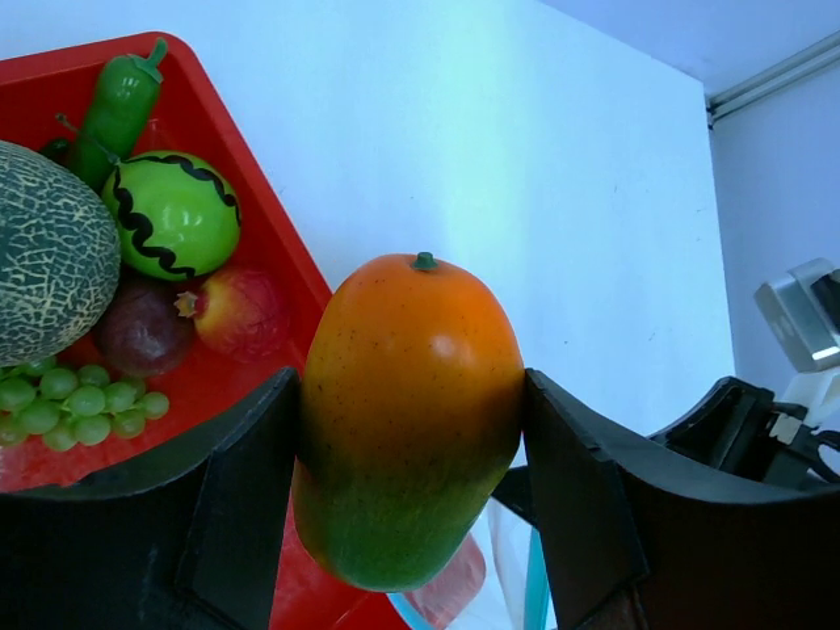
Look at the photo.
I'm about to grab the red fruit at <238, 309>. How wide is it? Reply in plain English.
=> I'd estimate 5.6 centimeters.
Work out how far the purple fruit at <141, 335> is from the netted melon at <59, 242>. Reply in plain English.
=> 8.3 centimeters
